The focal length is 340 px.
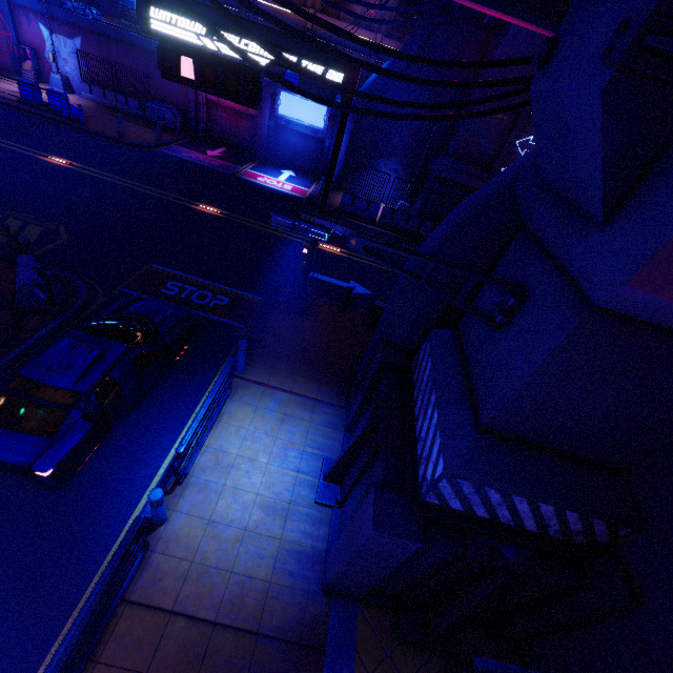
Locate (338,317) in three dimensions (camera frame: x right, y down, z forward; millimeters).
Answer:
(59, -722, 12492)

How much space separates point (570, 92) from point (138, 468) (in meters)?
8.73

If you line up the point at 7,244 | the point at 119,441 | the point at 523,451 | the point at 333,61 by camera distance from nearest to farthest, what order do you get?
the point at 523,451
the point at 119,441
the point at 333,61
the point at 7,244

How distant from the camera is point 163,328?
8.30m

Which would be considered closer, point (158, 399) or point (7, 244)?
point (158, 399)

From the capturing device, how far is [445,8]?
18.0m

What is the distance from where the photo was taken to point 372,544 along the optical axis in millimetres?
4578

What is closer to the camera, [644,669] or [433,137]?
[644,669]

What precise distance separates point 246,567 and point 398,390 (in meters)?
4.21

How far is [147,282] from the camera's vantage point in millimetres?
11398

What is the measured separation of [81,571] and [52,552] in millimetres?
615

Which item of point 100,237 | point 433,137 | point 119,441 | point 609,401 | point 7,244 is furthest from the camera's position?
point 433,137

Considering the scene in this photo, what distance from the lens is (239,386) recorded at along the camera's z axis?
8.95 meters

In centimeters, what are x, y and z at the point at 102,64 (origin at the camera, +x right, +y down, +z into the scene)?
(-1602, -1862, 2305)

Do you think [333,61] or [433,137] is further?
[433,137]

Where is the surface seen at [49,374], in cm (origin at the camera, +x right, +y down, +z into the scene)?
(-517, 69, 607)

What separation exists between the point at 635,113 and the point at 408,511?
476 cm

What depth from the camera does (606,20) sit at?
2.54m

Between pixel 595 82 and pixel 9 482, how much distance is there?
9842 millimetres

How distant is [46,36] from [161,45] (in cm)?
2528

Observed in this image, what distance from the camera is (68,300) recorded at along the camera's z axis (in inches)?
378

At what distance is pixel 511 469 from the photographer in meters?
4.24

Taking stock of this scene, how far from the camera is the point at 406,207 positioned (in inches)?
809
